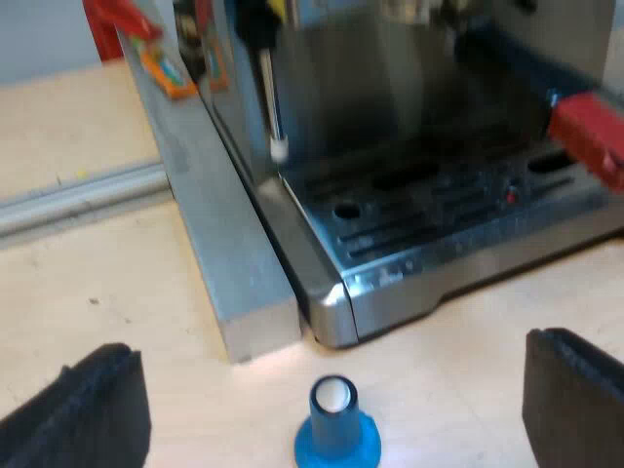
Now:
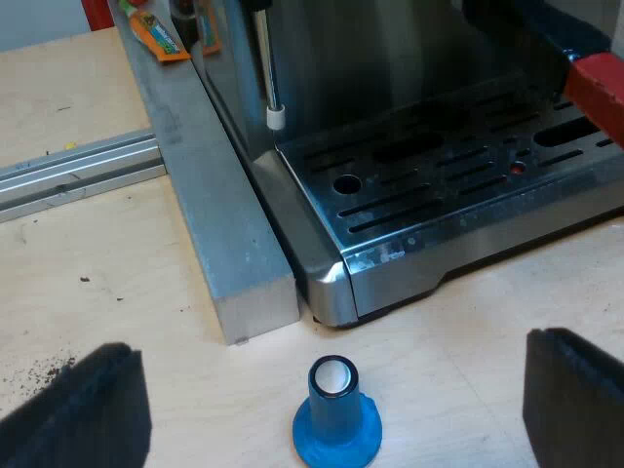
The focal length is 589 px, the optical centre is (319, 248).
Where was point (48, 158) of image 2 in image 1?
[60, 184]
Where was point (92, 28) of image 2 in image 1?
[101, 59]
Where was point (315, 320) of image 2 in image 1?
[316, 340]
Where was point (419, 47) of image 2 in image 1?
[416, 80]
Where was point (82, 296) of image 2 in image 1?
[91, 318]
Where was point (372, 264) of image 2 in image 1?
[372, 287]
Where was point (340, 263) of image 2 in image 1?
[341, 286]
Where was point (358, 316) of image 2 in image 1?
[358, 336]
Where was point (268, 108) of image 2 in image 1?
[272, 138]
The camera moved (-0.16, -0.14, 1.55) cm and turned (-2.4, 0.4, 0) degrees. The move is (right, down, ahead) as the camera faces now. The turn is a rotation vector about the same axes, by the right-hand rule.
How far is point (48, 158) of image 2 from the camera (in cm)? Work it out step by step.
In image 1: (60, 184)
Lens distortion: small
Without the rotation = (60, 184) rotated by (2.4, -0.4, 0) degrees = (54, 159)
Shift in x = 54 - 48 = 6 px, too small to triangulate
Depth ~ 47.8 cm
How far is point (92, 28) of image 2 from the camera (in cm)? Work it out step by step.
In image 1: (101, 59)
Lens distortion: small
Without the rotation = (101, 59) rotated by (2.4, -0.4, 0) degrees = (93, 31)
Shift in y = 31 - 28 = 3 px, too small to triangulate
Depth ~ 69.4 cm
